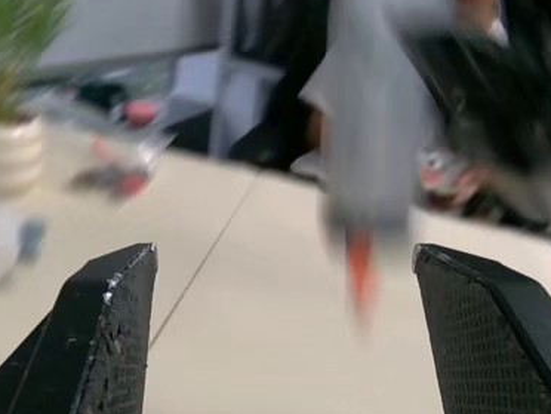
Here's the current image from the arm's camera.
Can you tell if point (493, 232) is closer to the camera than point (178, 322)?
no
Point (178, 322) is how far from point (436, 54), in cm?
31.0 centimetres
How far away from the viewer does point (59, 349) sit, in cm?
6.5 centimetres
